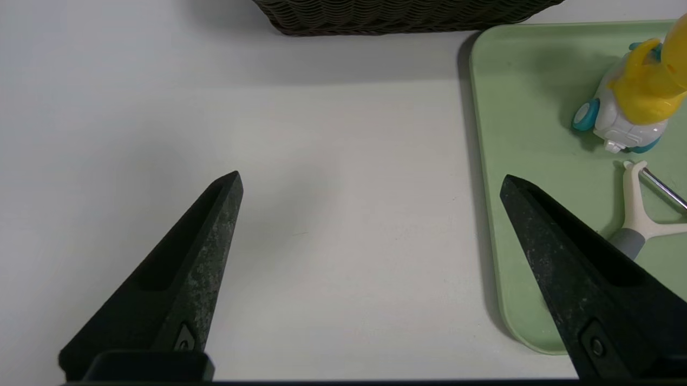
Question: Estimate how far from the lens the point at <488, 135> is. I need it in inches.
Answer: 11.5 in

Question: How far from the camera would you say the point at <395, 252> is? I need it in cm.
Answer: 27.1 cm

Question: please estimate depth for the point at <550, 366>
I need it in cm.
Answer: 25.1 cm

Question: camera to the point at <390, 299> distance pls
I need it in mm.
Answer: 263 mm

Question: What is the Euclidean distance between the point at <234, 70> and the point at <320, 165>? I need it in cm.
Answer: 11.8 cm

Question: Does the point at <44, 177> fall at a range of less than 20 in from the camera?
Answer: yes

